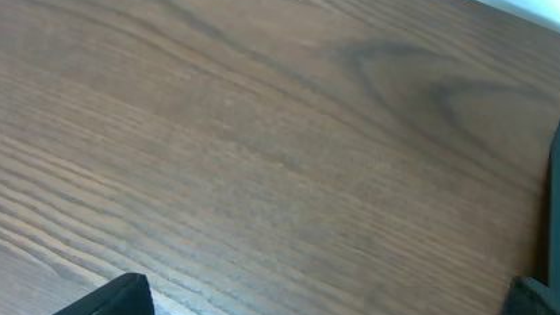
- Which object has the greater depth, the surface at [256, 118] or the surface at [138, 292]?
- the surface at [256, 118]
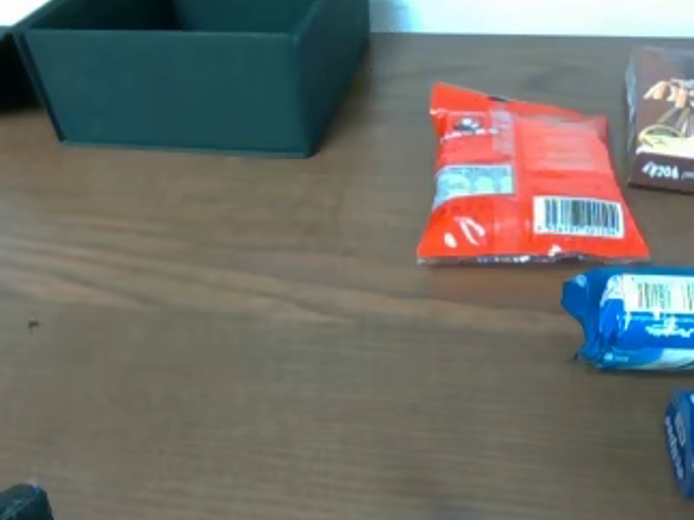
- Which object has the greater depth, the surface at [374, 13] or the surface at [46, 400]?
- the surface at [374, 13]
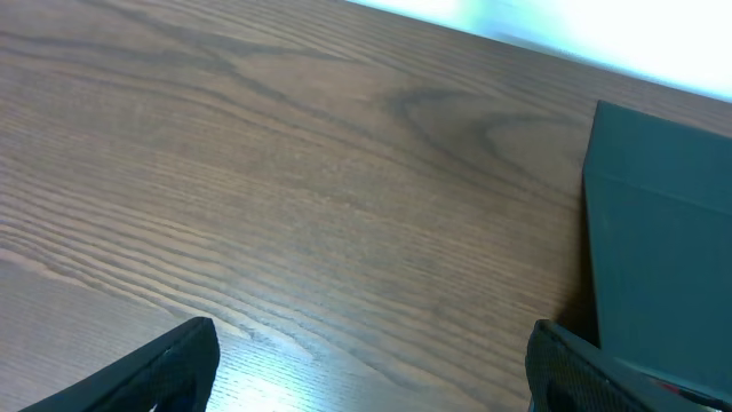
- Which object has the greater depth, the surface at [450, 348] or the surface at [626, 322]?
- the surface at [450, 348]
